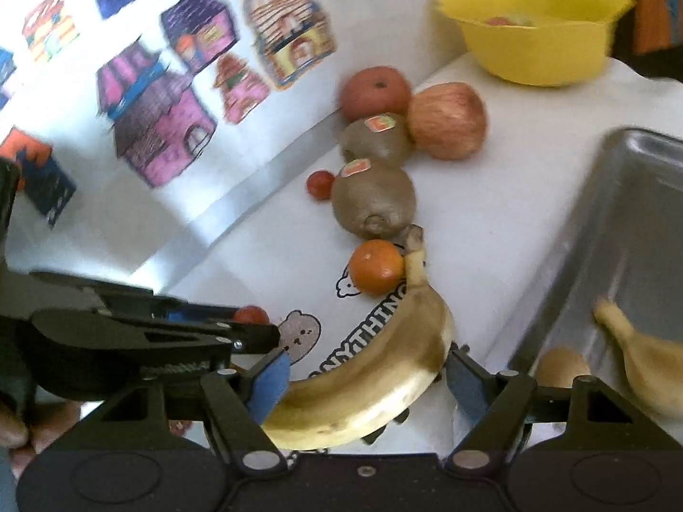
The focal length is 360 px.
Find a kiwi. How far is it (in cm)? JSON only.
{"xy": [372, 193], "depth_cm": 21.7}
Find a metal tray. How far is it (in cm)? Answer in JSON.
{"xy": [653, 234], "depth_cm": 18.2}
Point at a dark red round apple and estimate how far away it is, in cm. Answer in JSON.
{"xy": [372, 91], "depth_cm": 30.0}
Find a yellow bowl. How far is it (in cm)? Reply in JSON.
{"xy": [573, 12], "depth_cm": 29.7}
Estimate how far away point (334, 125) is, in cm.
34.0
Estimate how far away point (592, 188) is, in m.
0.208
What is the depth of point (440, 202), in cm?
25.7
